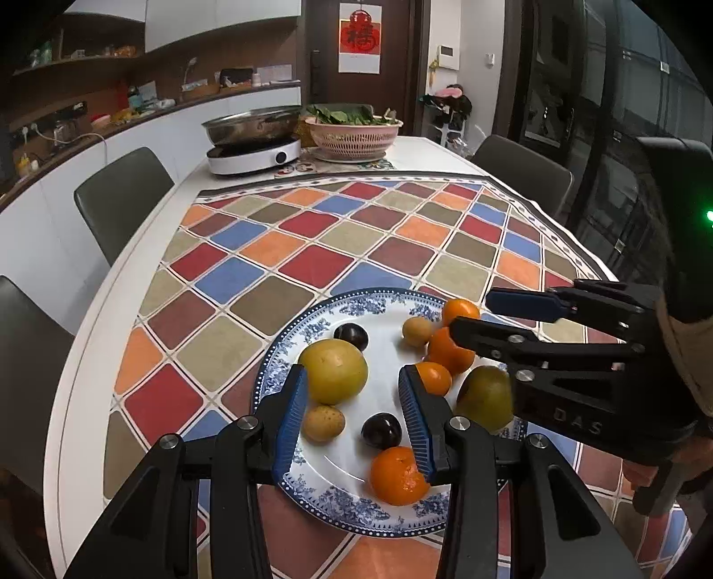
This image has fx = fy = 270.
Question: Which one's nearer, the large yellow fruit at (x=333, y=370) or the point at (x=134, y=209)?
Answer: The large yellow fruit at (x=333, y=370).

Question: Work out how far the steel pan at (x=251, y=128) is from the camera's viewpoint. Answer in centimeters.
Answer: Around 48.2cm.

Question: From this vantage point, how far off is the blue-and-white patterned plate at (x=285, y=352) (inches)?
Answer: Around 8.6in.

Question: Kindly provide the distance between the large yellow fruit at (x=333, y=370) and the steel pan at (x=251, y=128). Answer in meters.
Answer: Around 0.568m.

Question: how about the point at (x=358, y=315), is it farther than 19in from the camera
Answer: No.

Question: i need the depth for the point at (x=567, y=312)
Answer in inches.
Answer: Around 5.0in.

